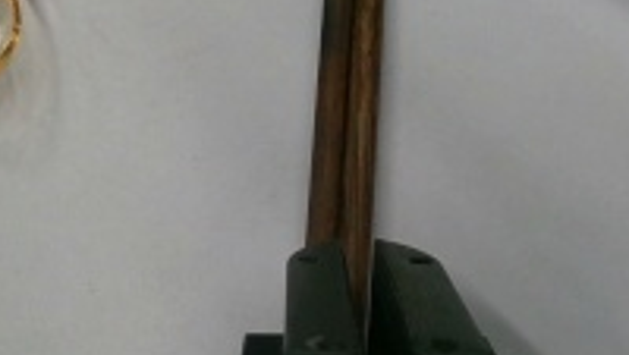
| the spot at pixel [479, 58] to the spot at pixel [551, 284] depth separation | 2.3cm. |
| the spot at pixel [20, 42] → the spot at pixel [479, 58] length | 9.7cm. |
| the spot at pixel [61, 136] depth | 13.7cm. |
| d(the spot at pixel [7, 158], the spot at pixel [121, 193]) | 2.6cm. |
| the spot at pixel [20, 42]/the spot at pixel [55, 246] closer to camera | The spot at pixel [55, 246]. |
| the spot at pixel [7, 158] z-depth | 13.6cm. |
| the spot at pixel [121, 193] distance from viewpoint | 13.0cm. |
